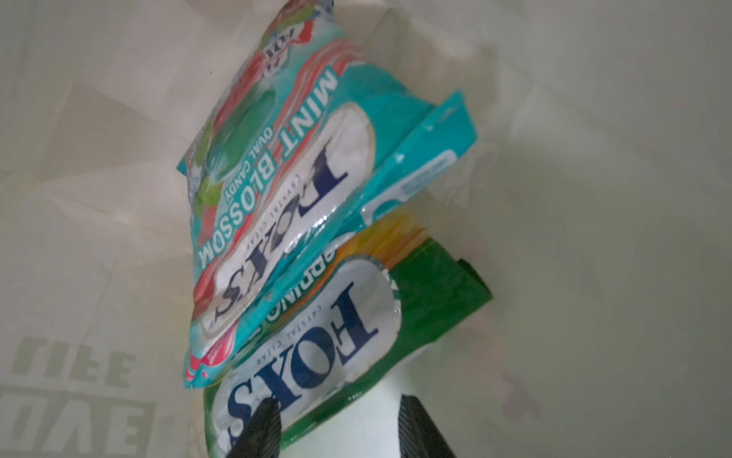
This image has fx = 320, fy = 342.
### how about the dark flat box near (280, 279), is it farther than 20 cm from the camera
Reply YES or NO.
There isn't a dark flat box in this view.

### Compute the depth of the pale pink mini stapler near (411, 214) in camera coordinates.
I can't tell, because I don't see any pale pink mini stapler.

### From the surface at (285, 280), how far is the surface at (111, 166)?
16 cm

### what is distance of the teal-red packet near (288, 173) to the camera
11 cm

